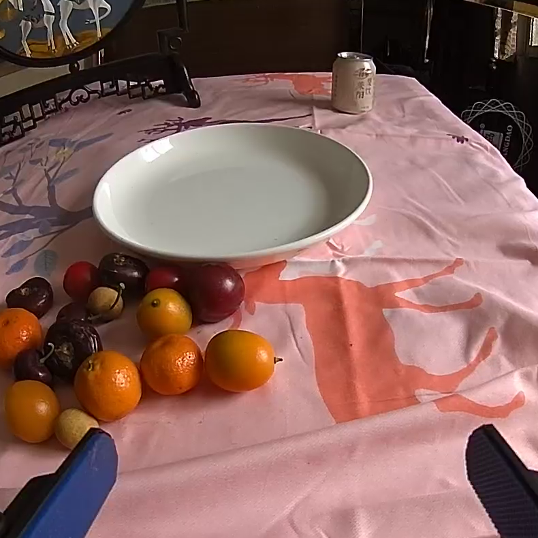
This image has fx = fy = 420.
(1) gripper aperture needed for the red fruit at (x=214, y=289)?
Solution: Approx. 3.8 centimetres
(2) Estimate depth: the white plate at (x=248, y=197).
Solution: Approx. 38.8 centimetres
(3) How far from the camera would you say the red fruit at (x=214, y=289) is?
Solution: Approx. 26.8 centimetres
